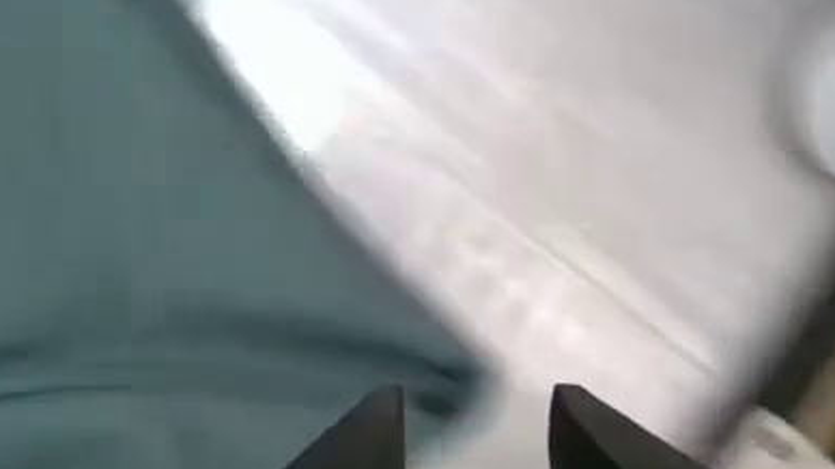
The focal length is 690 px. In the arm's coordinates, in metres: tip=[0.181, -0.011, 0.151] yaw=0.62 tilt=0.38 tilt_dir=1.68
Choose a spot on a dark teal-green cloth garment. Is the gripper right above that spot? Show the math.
Dark teal-green cloth garment: at (59, 315)
Spot straight below the gripper: (359, 335)
Offset right in the image ≈ -0.104 m
Offset up in the image ≈ 0.008 m
Image right, in the arm's axes = (cos(yaw), sin(yaw)) = (cos(0.62), sin(0.62)) = (0.814, 0.581)
Image up, in the arm's axes = (-sin(yaw), cos(yaw)) = (-0.581, 0.814)
Move = offset right · image right + offset up · image up = -0.104 · (0.814, 0.581) + 0.008 · (-0.581, 0.814) = (-0.089, -0.054) m
New position = tip + move = (0.181, -0.011) + (-0.089, -0.054) = (0.092, -0.065) m
Distance to move = √((-0.089)² + (-0.054)²) = 0.104 m
Lined up (within 0.02 m)? 0.104 ≥ 0.02, so no
